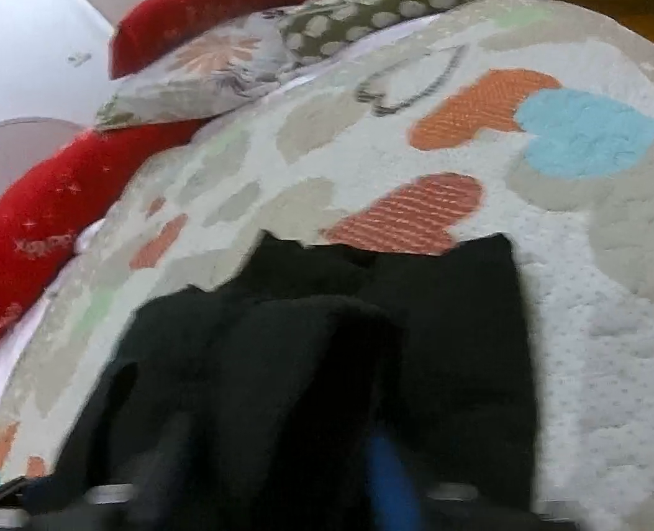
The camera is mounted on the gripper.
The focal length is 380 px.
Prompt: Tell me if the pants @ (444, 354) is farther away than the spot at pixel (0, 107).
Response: Nope.

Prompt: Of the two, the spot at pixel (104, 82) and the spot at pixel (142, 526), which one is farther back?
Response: The spot at pixel (104, 82).

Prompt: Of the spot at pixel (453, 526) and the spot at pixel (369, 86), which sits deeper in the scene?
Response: The spot at pixel (369, 86).

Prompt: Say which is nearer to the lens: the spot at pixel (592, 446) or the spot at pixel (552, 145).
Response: The spot at pixel (592, 446).

